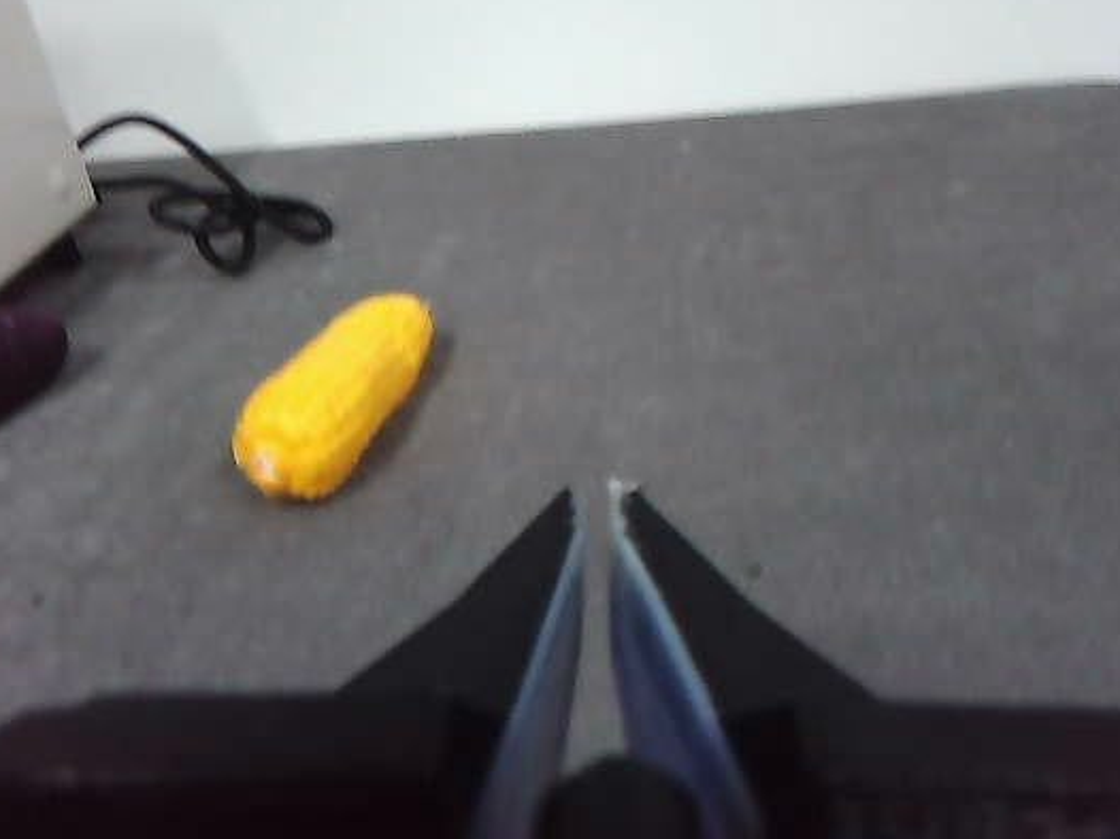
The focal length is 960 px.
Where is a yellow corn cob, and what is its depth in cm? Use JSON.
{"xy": [307, 424], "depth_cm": 35.4}
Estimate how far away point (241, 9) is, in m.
0.736
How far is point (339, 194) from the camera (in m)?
0.675
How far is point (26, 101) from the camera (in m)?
0.540
